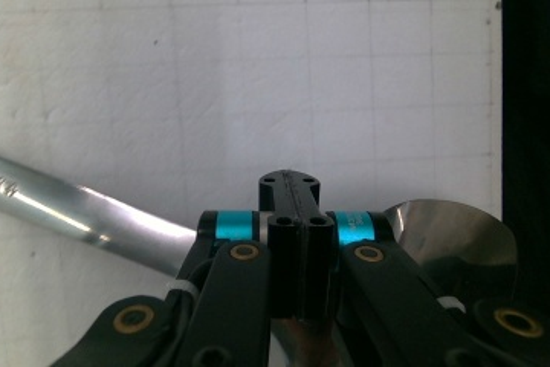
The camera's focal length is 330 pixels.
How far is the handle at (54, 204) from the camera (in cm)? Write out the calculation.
True size ~ 1.7 cm
Opposite edges: (46, 227), (63, 181)
Apparent size = sqrt((63 - 46)**2 + (227 - 181)**2) = 49 px
Depth = focal length * true size / apparent size = 330 * 1.7 / 49 = 11.4 cm
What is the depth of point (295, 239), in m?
0.066
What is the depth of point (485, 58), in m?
0.125
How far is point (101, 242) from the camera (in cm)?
11.7
